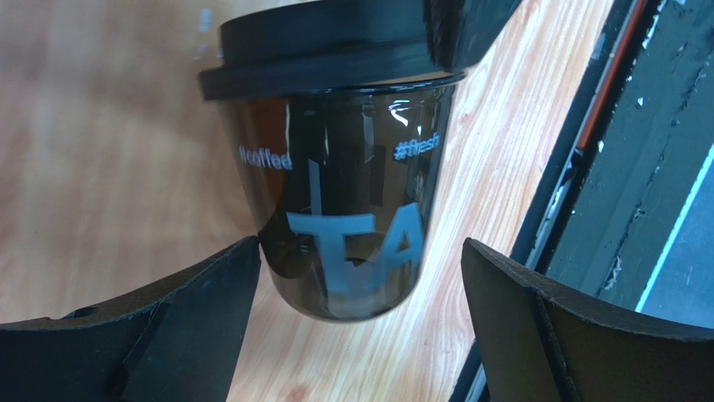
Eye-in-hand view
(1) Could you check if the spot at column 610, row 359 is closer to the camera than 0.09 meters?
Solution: yes
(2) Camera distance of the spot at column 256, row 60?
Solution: From the lens, the spot at column 256, row 60 is about 9.4 centimeters away.
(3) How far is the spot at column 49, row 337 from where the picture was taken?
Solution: In this image, the depth of the spot at column 49, row 337 is roughly 5.0 centimeters.
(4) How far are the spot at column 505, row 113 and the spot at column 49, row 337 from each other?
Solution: The segment joining the spot at column 505, row 113 and the spot at column 49, row 337 has a length of 22.1 centimeters.
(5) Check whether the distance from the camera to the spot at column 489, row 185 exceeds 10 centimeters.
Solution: yes
